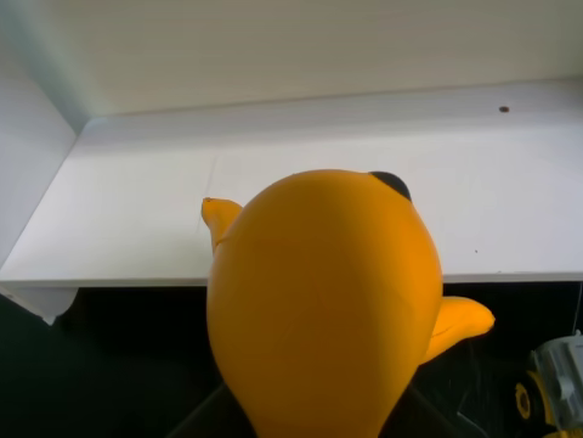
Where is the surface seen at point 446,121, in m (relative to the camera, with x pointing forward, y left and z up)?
(0.338, -0.133, 0.084)

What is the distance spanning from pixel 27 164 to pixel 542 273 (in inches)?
16.13

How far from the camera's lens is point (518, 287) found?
33.4 cm

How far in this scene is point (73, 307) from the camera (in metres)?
0.392

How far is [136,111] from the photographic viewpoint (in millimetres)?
409

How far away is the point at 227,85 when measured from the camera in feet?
1.231

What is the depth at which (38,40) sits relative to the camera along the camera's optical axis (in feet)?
1.129

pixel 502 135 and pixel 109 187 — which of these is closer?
pixel 502 135

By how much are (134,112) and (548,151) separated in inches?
15.10

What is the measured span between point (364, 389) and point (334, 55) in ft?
1.065

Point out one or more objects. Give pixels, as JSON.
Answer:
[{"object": "orange plush", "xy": [324, 303]}]

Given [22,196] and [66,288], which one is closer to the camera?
[22,196]

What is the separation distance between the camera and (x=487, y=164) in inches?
11.88

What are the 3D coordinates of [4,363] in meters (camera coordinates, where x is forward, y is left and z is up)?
(0.365, 0.269, -0.135)

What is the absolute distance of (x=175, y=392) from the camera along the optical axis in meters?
0.324

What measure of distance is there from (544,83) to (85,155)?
0.434 metres

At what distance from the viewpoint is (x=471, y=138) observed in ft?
1.054

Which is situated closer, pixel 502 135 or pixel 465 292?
pixel 502 135
